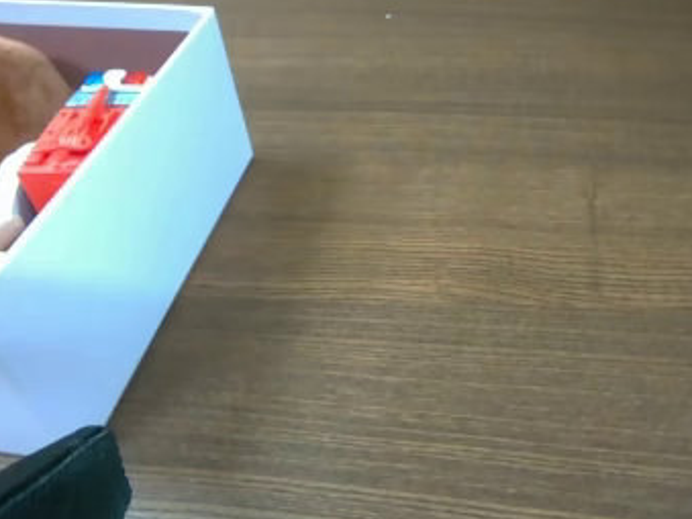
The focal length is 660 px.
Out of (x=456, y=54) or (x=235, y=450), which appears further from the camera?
(x=456, y=54)

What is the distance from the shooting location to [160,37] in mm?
348

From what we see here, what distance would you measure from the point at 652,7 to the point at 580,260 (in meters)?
0.284

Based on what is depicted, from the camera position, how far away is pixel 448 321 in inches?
11.60

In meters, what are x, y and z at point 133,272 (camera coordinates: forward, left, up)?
(0.288, 0.085, -0.005)

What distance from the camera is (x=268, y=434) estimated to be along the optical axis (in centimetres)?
26.9

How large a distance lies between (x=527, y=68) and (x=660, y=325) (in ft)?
0.730

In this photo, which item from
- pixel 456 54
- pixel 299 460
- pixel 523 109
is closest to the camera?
pixel 299 460

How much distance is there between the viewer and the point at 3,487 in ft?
0.264

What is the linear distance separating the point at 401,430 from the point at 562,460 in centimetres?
6.2

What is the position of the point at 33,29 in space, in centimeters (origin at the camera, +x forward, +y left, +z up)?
(36.7, 16.2, 12.1)

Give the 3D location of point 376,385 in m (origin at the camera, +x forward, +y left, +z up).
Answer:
(0.277, -0.014, -0.051)

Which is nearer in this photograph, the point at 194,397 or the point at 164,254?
the point at 194,397

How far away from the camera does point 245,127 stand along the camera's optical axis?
378mm

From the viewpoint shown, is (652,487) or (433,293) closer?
(652,487)

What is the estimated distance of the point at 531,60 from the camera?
0.437 metres

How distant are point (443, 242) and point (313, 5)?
0.935 feet

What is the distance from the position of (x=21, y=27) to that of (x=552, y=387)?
1.063 ft

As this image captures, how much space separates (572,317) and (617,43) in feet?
0.831

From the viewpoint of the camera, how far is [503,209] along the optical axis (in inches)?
13.35

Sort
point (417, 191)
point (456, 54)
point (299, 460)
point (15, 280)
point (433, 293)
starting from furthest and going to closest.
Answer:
1. point (456, 54)
2. point (417, 191)
3. point (433, 293)
4. point (299, 460)
5. point (15, 280)

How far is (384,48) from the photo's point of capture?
46.7cm

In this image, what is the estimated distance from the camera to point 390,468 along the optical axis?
25.2 cm
